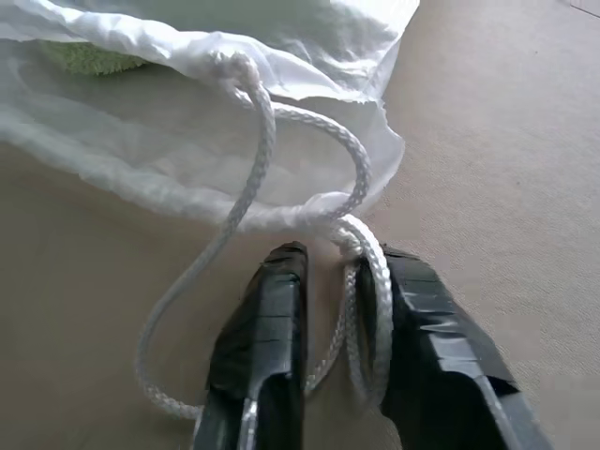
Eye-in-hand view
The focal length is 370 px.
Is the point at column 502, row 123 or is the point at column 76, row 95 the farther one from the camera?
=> point at column 502, row 123
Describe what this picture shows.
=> A gripper with black-wrapped fingers is at the drawstring of a thin white bag lying on a plain brownish surface, with something green and fuzzy showing at the bag's opening.
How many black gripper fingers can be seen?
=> There are two black gripper fingers.
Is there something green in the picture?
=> Yes, at the upper left.
